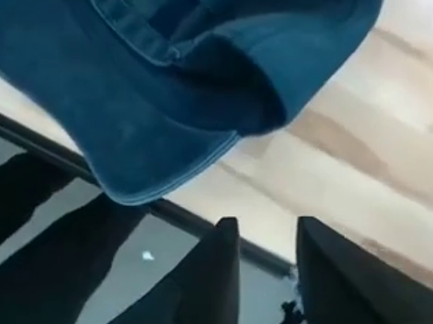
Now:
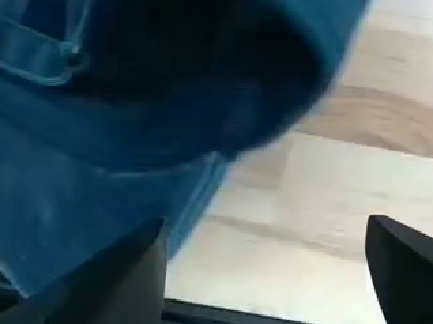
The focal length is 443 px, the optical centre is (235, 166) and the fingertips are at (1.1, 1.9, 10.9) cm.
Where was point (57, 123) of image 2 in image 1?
[153, 83]
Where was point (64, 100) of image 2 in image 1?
[158, 73]
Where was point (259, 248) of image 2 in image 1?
[240, 188]
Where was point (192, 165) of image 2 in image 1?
[222, 133]
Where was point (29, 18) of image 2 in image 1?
[153, 21]
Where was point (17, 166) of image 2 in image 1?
[119, 101]
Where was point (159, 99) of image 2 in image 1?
[212, 92]
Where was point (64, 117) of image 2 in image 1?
[155, 83]
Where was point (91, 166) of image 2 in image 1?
[163, 114]
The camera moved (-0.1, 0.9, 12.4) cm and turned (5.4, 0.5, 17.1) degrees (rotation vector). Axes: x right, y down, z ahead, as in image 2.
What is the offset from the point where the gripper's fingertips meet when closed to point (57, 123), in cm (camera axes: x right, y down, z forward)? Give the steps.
Same point in image 1: (153, 83)
Lens distortion: small
Without the rotation = (153, 83) rotated by (-5.4, -0.5, -17.1) degrees = (135, 153)
Parallax in x = 135 - 57 = 78 px
Pixels from centre = 135 - 235 = -100 px
Depth = (focal length · move right - pixels from centre · move ahead) / parallax = (443 · (-0.1) - (-100) · 12.4) / 78 = (-44.3 - (-1240)) / 78 = 1195.7 / 78 = 15.3 cm
Right of the camera = (x - centre x) · depth / focal length = (57 - 235) · 15.3 / 443 = -6.1 cm
Down from the camera = (y - centre y) · depth / focal length = (123 - 166) · 15.3 / 443 = -1.5 cm
From the fingertips = (right, down, depth) - fingertips = (-6.1, -1.5, 15.3) - (1.1, 1.9, 10.9) = (-7.2, -3.4, 4.4) cm
If I closed now, would that point be between the fingertips? no
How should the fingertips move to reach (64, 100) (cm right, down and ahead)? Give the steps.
Same point in image 1: (158, 73)
Lens distortion: small
Without the rotation = (158, 73) rotated by (-5.4, -0.5, -17.1) degrees = (137, 142)
Parallax in x = 137 - 64 = 73 px
Pixels from centre = 137 - 235 = -98 px
Depth = (focal length · move right - pixels from centre · move ahead) / parallax = (443 · (-0.1) - (-98) · 12.4) / 73 = (-44.3 - (-1215.2)) / 73 = 1170.9 / 73 = 16.0 cm
Right of the camera = (x - centre x) · depth / focal length = (64 - 235) · 16.0 / 443 = -6.2 cm
Down from the camera = (y - centre y) · depth / focal length = (100 - 166) · 16.0 / 443 = -2.4 cm
From the fingertips = (right, down, depth) - fingertips = (-6.2, -2.4, 16.0) - (1.1, 1.9, 10.9) = (-7.3, -4.3, 5.1) cm
If I closed now, would that point be between the fingertips? no
